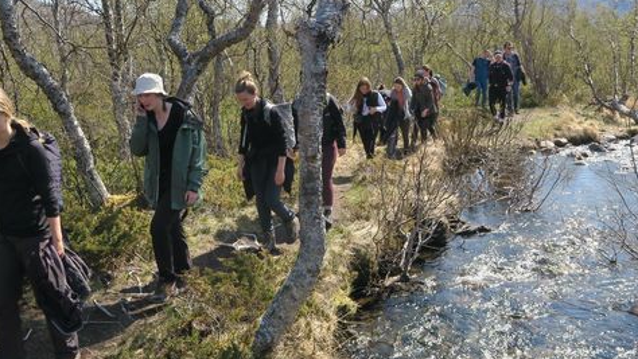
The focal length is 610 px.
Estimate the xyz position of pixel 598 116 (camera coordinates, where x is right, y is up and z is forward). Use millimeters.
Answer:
(8736, 1956, 20275)

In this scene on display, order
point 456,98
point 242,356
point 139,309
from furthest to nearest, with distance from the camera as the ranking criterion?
point 456,98 > point 139,309 > point 242,356

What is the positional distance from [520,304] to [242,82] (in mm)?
4091

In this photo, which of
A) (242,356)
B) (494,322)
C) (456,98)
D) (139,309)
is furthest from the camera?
(456,98)

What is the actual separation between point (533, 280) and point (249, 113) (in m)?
4.34

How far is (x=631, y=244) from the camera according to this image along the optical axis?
8.45 metres

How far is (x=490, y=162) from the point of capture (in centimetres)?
1128

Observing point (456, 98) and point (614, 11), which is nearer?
point (456, 98)

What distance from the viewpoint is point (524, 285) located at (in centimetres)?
781

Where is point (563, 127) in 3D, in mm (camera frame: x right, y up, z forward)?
(6954, 1475, 18344)

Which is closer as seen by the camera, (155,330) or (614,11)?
(155,330)

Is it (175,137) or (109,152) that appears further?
(109,152)

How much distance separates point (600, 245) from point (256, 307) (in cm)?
603

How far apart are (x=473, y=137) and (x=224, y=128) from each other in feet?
26.3

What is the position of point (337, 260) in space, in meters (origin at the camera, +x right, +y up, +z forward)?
(0.21, -0.95, 7.17)

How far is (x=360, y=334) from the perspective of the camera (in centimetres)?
648

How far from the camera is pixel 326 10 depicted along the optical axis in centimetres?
426

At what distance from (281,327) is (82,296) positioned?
152 cm

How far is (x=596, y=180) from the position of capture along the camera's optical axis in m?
13.4

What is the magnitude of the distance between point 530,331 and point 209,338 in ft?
11.8

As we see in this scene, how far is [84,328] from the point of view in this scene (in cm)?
506

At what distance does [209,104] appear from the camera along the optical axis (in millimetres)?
15269

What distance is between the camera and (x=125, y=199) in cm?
776
